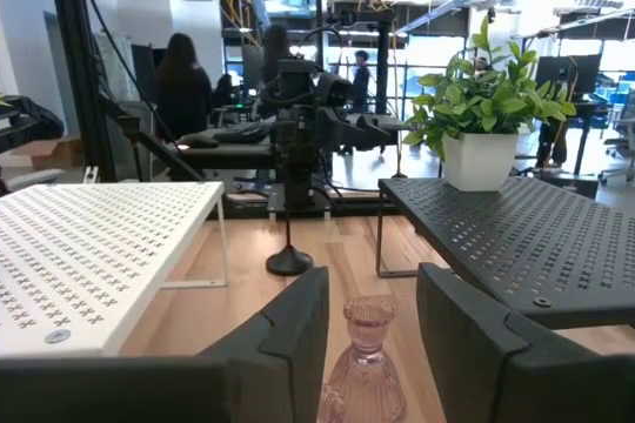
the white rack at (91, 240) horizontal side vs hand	Left
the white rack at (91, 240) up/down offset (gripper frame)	62mm down
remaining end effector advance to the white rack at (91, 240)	160mm
